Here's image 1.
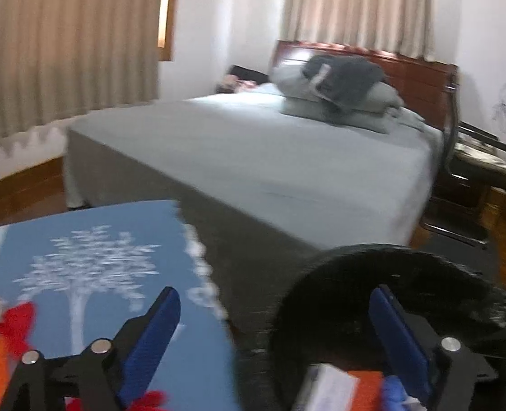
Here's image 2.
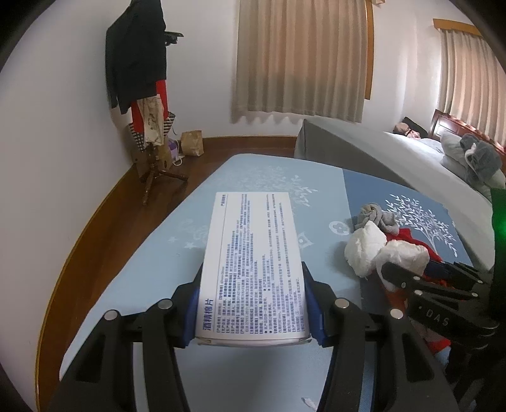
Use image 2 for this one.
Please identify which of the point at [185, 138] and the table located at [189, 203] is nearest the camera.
the table located at [189, 203]

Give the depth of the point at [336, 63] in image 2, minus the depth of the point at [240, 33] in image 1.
-1.24m

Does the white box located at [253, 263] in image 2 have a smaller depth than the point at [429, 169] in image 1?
yep

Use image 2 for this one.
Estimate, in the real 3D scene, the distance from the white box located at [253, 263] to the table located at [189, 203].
~0.23m

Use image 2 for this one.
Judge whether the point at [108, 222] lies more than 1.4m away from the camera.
nope

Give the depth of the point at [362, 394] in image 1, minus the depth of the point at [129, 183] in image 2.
-0.98m

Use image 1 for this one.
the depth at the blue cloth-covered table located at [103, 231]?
~0.37m

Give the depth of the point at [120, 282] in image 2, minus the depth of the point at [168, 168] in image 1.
-0.60m

